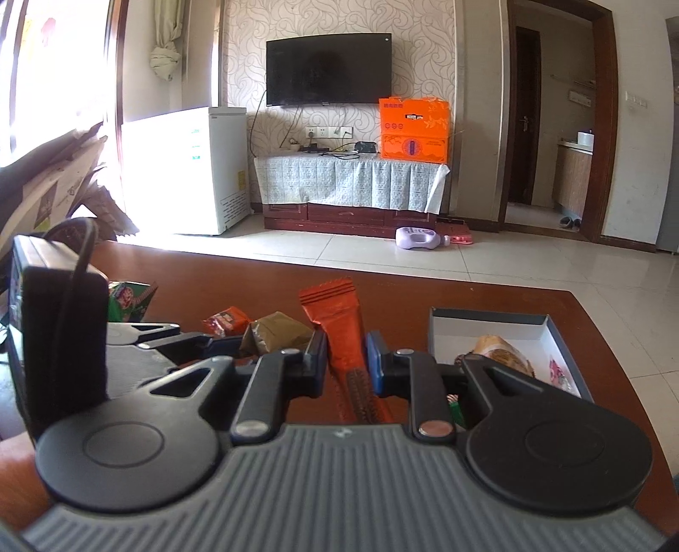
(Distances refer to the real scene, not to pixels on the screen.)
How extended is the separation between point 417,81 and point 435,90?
146mm

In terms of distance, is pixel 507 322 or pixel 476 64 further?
pixel 476 64

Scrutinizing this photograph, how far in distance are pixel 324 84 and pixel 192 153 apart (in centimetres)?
103.5

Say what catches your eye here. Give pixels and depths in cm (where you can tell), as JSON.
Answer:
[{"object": "bread roll", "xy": [501, 347], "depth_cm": 29.5}, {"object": "box", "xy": [487, 316], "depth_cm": 38.2}, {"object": "long orange-red snack bar", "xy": [342, 335]}]

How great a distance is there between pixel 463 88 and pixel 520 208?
1.69m

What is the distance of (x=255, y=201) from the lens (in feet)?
8.29

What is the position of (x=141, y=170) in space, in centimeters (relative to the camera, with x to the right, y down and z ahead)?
(-150.6, -67.8, 191.9)

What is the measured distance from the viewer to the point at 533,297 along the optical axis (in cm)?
47.8

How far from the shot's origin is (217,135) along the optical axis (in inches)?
72.05

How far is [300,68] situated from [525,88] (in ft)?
8.52

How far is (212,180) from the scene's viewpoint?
6.108ft

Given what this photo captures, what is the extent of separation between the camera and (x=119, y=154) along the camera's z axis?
6.232 ft

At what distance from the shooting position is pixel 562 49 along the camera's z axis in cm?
238.7

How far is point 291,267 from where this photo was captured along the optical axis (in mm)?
585

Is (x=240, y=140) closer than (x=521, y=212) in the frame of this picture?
Yes

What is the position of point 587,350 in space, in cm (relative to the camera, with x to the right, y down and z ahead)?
(34.4, 12.6, 33.7)

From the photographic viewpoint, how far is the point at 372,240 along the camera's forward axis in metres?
2.01
